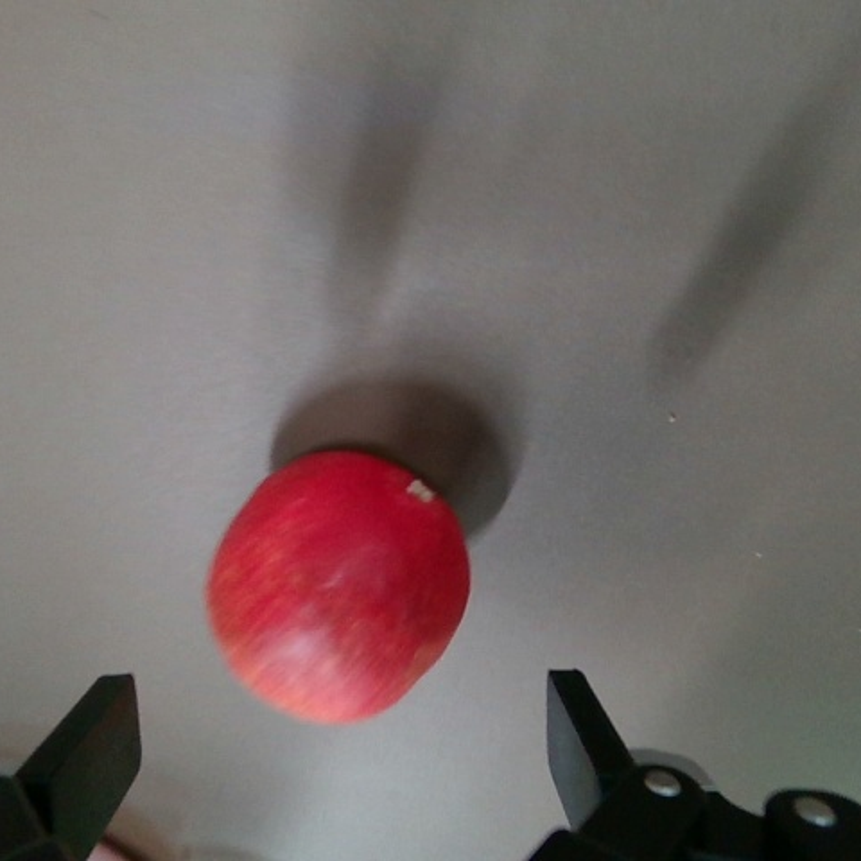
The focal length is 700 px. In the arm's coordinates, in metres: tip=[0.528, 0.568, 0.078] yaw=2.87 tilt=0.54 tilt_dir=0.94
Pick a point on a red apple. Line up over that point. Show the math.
Red apple: pixel (339, 573)
Going straight down, the gripper lands at: (362, 621)
Error right in the picture: about -0.008 m
Error up in the picture: about 0.009 m
Picture right, in the arm's axes = (cos(yaw), sin(yaw)) = (cos(2.87), sin(2.87)) = (-0.963, 0.268)
Picture up, in the arm's axes = (-sin(yaw), cos(yaw)) = (-0.268, -0.963)
Move = error right * picture right + error up * picture up = -0.008 * (-0.963, 0.268) + 0.009 * (-0.268, -0.963) = (0.005, -0.011) m
Goal = tip + move = (0.528, 0.568) + (0.005, -0.011) = (0.533, 0.557) m
Distance to move = sqrt(0.005^2 + (-0.011)^2) = 0.012 m
Lined up to begin with (within 0.02 m)? 0.012 < 0.02, so yes
